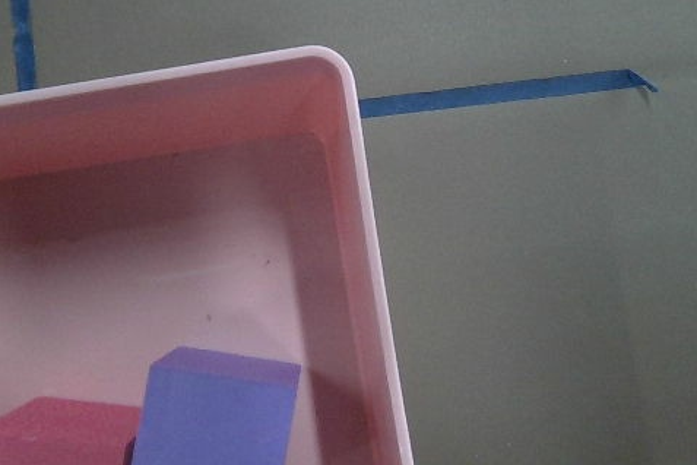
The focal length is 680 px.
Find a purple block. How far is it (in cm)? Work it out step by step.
Position in the image: (212, 445)
Opposite edges: (139, 429), (285, 453)
Size in the image = √((285 − 139)² + (453 − 429)²) = 148 px
Physical size ≈ 5.9 cm
Distance from the camera = focal length × physical size ÷ size in the image = 680 × 5.9 ÷ 148 = 27.1 cm
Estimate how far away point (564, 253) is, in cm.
34.3
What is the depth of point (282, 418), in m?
0.273
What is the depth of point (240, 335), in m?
0.337
